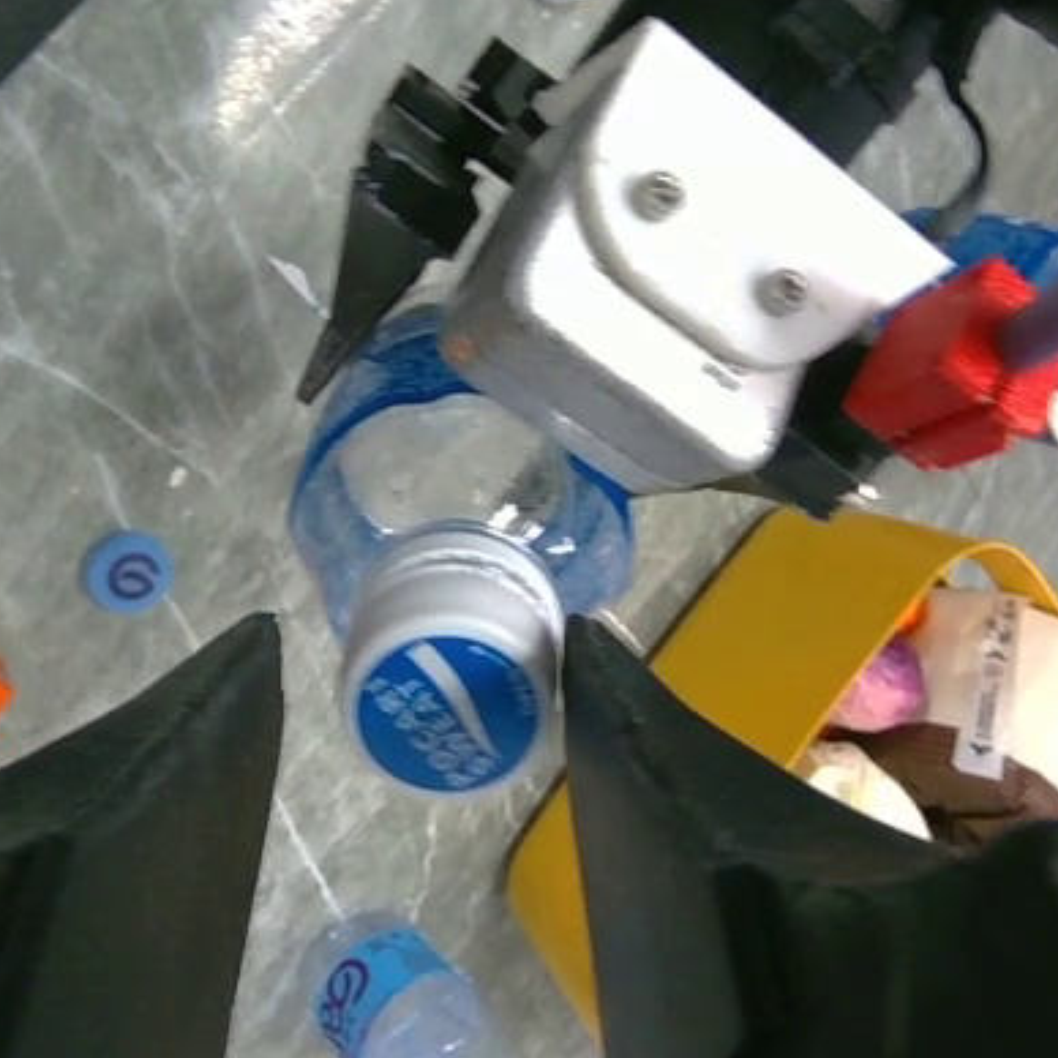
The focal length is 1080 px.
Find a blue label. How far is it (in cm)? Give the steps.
Pixel: (445, 704)
Edge pixels: (355, 715), (538, 715)
Apparent size = 538 - 355 = 183 px
True size ≈ 2.4 cm
Distance from the camera = focal length · true size / apparent size = 1080 · 2.4 / 183 = 14.2 cm
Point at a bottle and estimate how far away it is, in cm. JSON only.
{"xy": [402, 1018], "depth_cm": 45.8}
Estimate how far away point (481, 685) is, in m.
0.137
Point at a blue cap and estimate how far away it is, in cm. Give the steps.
Pixel: (129, 568)
Edge pixels: (83, 572), (173, 572)
Apparent size = 173 - 83 = 90 px
True size ≈ 3.3 cm
Distance from the camera = focal length · true size / apparent size = 1080 · 3.3 / 90 = 39.6 cm
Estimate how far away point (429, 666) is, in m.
0.136
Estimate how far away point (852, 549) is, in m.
0.515
